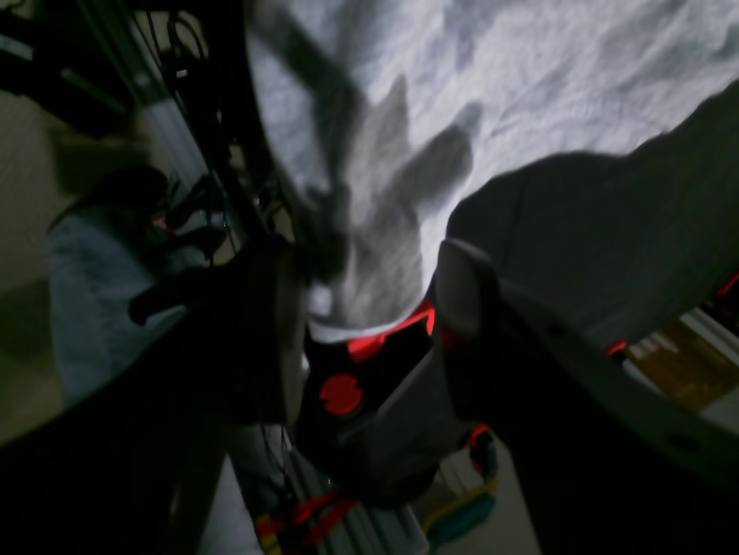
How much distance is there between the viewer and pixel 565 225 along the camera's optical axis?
275mm

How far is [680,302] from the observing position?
62.2cm

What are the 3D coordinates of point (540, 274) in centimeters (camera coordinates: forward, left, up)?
(31.6, -12.8, 0.2)

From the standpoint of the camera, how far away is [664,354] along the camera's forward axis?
1.71m

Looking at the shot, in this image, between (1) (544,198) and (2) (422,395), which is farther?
(2) (422,395)

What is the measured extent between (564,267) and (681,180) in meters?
0.10

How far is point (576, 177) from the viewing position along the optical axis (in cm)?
23.7

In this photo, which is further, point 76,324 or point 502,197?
point 76,324

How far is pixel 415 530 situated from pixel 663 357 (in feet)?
5.37

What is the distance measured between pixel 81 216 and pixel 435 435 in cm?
69.2

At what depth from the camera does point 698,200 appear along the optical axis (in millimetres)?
360

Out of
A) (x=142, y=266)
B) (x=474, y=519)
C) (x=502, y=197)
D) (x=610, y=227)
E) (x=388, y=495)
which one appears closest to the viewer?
(x=502, y=197)

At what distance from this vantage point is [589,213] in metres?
0.28

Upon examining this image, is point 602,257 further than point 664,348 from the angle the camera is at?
No

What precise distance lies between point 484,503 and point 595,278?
4.724 feet

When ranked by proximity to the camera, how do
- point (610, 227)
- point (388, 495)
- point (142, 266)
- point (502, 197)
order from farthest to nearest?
point (142, 266)
point (388, 495)
point (610, 227)
point (502, 197)

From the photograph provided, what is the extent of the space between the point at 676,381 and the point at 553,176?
1.84 m

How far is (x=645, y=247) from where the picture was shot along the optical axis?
0.38 m

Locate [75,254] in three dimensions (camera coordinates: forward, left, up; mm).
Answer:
(683, 479, 37)

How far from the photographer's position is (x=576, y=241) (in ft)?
0.99

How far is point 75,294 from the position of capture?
0.65 metres

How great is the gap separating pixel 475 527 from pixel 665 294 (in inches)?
57.25

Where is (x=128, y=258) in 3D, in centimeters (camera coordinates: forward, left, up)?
(67.9, 38.9, 3.0)
